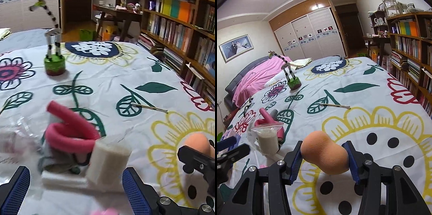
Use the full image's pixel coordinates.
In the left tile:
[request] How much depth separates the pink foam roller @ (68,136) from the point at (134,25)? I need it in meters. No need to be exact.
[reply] 1.70 m
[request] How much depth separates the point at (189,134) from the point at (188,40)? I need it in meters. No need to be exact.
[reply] 0.78 m
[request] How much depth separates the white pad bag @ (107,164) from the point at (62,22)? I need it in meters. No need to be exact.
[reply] 2.94 m
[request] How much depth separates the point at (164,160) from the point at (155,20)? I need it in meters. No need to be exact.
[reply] 1.25 m
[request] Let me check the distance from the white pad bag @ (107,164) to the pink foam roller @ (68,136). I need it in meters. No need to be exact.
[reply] 0.05 m
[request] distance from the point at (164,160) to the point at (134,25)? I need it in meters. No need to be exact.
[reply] 2.04 m
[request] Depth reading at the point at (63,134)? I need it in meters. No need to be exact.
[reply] 0.16 m
